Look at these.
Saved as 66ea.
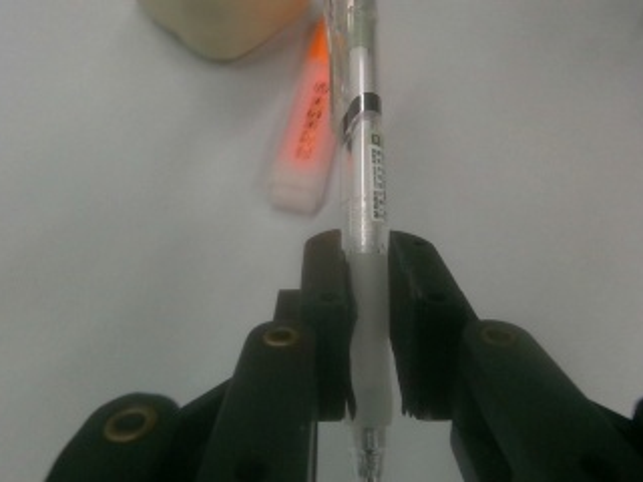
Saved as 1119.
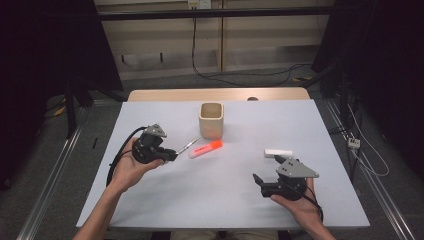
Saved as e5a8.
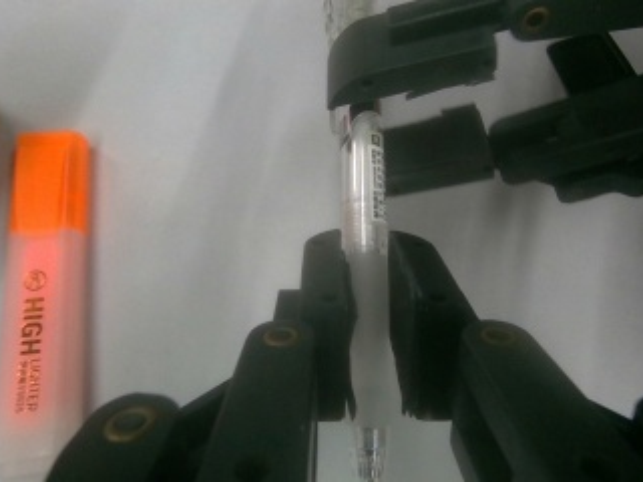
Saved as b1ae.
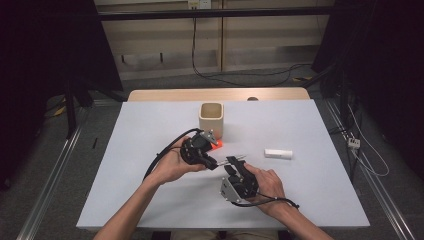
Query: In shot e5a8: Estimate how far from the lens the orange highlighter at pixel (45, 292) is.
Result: 14.6 centimeters
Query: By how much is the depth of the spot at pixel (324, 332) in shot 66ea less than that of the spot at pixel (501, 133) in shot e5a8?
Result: 5.1 centimeters
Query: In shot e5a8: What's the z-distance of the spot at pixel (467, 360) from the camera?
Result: 6.6 centimeters
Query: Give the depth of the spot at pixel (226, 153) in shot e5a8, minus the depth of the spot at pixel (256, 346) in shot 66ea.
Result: 11.2 centimeters
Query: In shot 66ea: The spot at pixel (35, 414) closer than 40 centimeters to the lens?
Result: Yes
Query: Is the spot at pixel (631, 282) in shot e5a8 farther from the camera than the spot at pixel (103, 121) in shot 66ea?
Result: No
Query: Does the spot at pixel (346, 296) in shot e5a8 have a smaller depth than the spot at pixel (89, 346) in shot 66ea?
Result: Yes
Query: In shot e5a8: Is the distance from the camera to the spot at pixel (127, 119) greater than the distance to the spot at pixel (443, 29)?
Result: Yes
